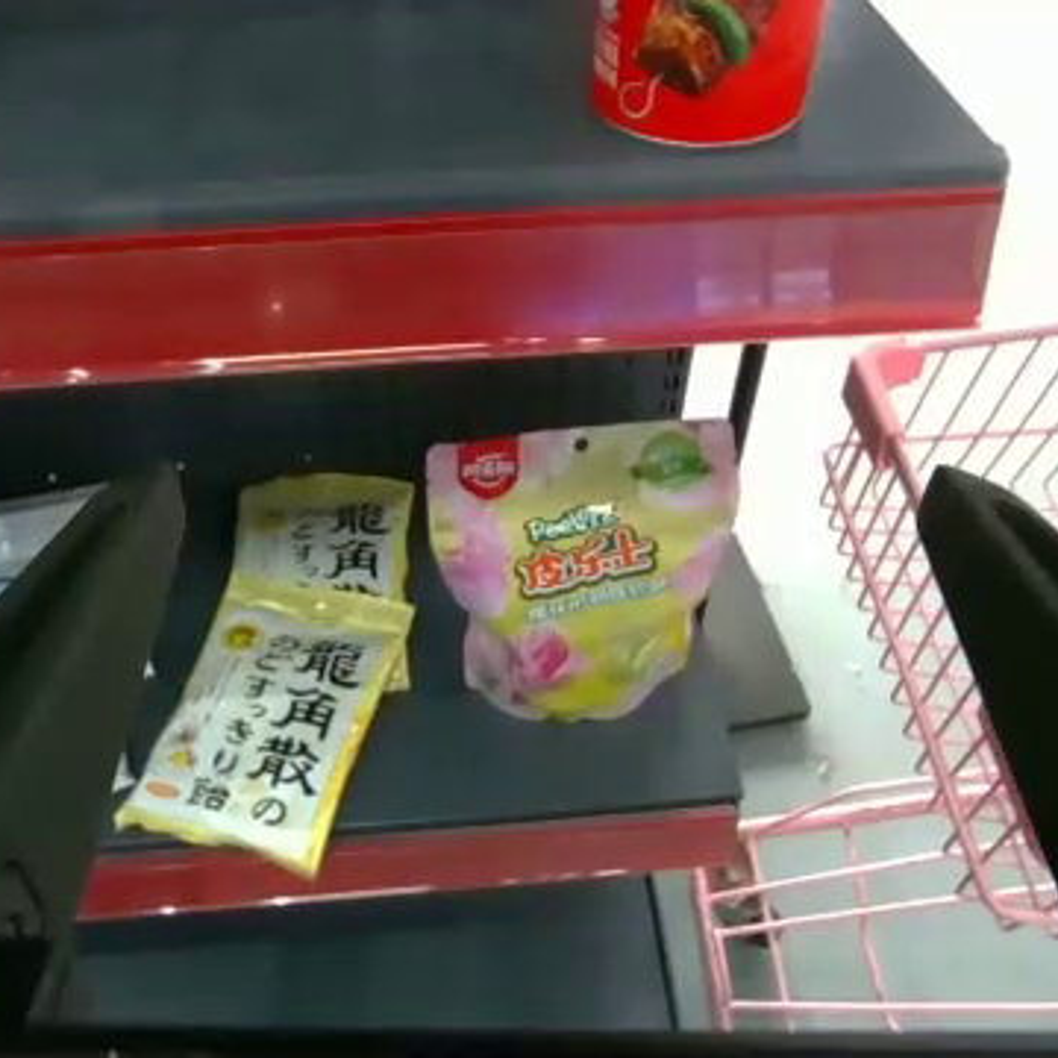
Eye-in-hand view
| length (the yellow packet at (x=257, y=745)) (cm) | 17.8 |
| nearer to lens (the yellow packet at (x=257, y=745) / the red can at (x=700, y=60)) | red can |
